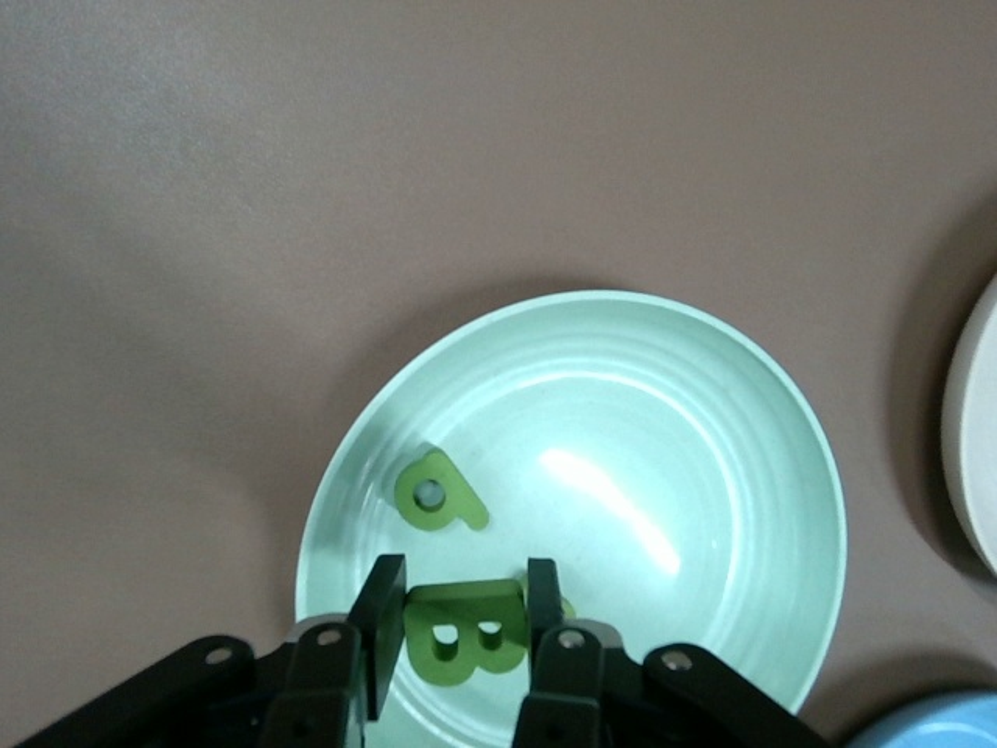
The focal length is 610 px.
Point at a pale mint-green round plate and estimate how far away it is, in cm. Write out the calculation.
Location: (634, 444)
Endpoints: (567, 596), (624, 291)
Apparent size = √((624 − 567)² + (596 − 291)²) = 310 px
Real size ≈ 11.6 cm
Distance from the camera = focal length × real size / apparent size = 610 × 11.6 / 310 = 22.8 cm
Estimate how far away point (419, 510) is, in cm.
20.5
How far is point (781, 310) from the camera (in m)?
0.245
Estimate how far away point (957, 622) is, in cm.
28.0
